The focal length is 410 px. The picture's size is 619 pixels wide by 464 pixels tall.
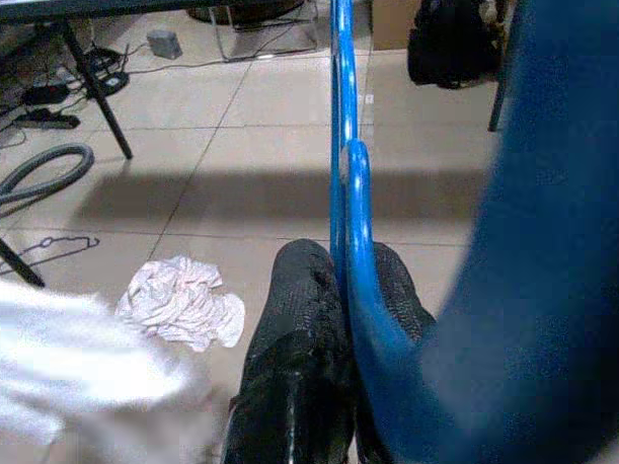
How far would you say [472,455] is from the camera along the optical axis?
60 millimetres

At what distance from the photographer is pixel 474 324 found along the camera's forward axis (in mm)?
60

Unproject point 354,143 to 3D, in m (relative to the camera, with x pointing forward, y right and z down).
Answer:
(0.089, 0.010, -0.019)

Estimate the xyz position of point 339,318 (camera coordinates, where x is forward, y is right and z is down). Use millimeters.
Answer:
(68, 5, 14)

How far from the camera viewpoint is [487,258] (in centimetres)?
6.0

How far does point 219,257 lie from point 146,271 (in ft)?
0.672

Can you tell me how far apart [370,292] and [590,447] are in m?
0.035

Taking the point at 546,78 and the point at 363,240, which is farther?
the point at 363,240

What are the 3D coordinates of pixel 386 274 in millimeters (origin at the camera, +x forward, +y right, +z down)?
(73, 14, 8)

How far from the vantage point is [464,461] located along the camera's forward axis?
0.061 metres

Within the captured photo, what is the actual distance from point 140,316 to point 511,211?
1.091 metres

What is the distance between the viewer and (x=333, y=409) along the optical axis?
6.2cm

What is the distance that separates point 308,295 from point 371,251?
1.3 centimetres

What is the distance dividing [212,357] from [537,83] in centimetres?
95.6

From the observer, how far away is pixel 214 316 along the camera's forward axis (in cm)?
98.7

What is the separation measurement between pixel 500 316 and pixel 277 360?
33mm

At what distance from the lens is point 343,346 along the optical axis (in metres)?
0.065

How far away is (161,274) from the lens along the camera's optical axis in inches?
43.45

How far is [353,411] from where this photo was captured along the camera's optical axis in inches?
2.61
